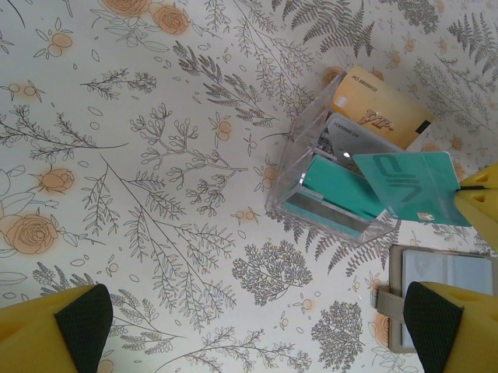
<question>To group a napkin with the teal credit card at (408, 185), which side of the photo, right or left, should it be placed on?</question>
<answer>right</answer>
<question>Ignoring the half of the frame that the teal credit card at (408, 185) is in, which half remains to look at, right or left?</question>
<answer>left</answer>
